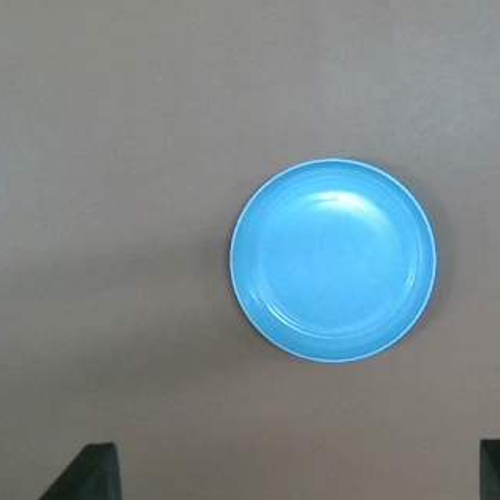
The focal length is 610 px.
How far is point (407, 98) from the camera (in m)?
0.594
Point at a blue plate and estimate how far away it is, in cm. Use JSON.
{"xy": [334, 263], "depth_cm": 60.9}
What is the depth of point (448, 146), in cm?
59.9
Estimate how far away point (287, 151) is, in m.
0.601
